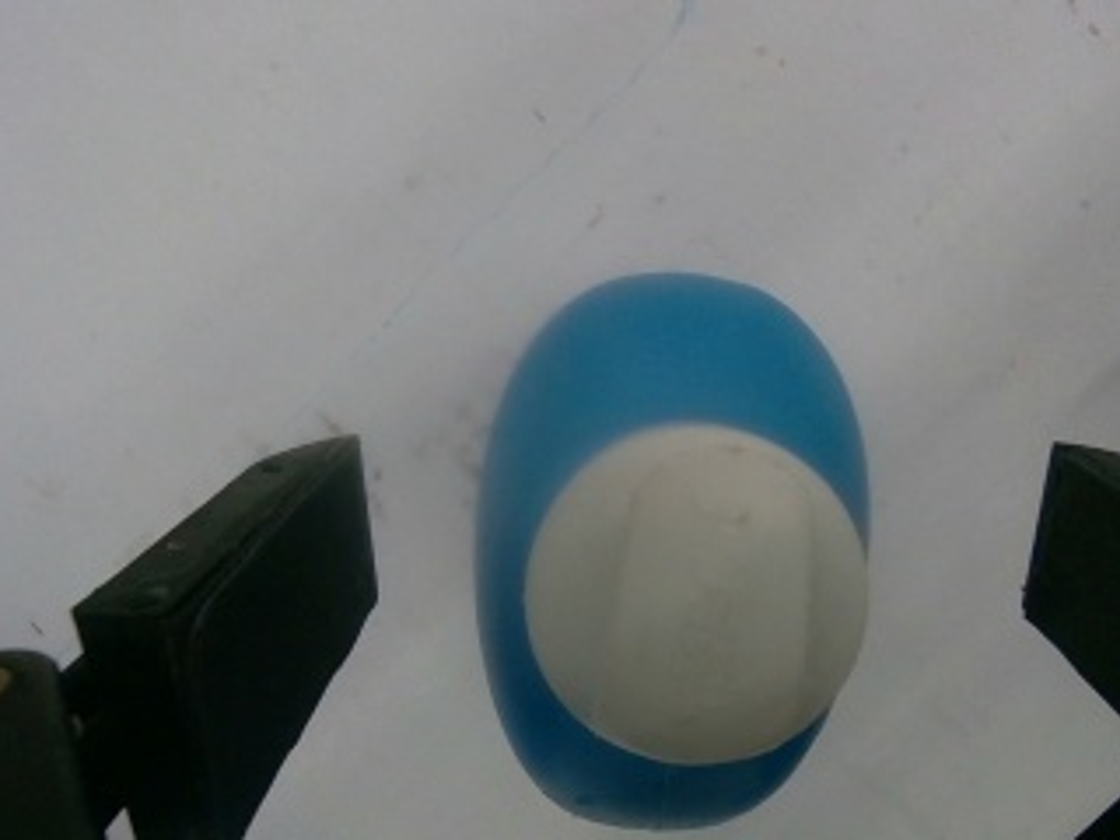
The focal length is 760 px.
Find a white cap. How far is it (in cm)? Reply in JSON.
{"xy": [698, 554], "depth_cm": 6.1}
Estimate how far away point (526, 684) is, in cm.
9.6
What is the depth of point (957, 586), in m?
0.26
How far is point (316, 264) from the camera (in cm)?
25.4
